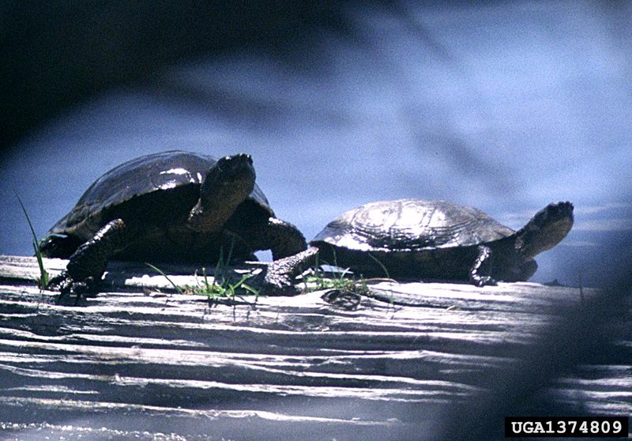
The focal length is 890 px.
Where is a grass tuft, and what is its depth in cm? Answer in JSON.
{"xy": [217, 284], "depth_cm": 54.0}
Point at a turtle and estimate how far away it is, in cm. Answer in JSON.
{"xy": [430, 243], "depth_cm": 65.4}
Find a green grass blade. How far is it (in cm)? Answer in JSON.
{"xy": [35, 248], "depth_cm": 58.3}
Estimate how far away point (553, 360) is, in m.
0.298
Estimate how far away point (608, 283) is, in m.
0.286
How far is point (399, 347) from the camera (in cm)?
45.2
